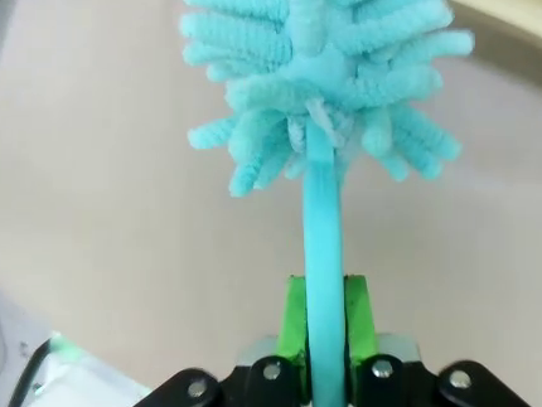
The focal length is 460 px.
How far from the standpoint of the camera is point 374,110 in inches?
4.22

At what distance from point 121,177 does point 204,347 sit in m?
0.183

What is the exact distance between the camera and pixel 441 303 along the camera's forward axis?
35.8cm

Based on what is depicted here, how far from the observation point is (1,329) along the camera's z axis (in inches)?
67.42

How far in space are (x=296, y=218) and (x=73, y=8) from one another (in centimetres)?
32.7

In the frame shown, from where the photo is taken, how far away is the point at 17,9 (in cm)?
45.7

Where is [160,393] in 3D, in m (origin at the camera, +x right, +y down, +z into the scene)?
(-0.026, 0.043, 0.096)

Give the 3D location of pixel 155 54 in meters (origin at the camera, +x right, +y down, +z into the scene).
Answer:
(-0.110, -0.139, 0.406)

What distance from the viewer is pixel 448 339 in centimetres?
35.9

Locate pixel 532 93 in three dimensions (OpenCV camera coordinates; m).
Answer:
(0.208, -0.088, 0.317)

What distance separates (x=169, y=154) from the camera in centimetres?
41.2

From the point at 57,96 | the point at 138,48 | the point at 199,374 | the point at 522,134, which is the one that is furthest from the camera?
the point at 57,96

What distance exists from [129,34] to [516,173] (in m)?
0.374

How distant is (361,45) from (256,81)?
0.086 feet

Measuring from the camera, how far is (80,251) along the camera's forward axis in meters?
0.456

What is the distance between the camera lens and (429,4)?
9.4 centimetres

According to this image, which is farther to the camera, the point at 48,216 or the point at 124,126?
the point at 48,216

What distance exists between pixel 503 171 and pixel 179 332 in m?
0.330

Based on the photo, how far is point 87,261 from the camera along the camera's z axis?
45.4cm

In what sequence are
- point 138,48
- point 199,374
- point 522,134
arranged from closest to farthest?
1. point 199,374
2. point 522,134
3. point 138,48

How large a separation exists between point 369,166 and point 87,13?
328 mm

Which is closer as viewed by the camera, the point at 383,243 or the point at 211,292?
the point at 383,243
